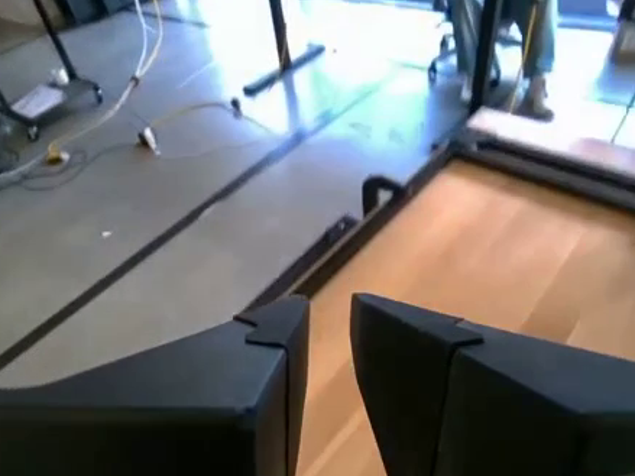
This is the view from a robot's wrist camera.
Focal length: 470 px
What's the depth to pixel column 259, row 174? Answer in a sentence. I'd say 2.33 m.
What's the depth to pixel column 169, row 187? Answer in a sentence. I'd say 2.33 m.
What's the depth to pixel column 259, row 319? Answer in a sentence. I'd say 0.08 m.
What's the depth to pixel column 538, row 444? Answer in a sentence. I'd say 0.05 m.
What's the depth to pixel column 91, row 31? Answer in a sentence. I'd say 4.44 m.
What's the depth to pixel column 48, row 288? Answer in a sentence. I'd say 1.87 m.
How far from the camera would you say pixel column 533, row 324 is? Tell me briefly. 0.59 m from the camera.
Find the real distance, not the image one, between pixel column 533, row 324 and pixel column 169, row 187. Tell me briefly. Close to 2.05 m.
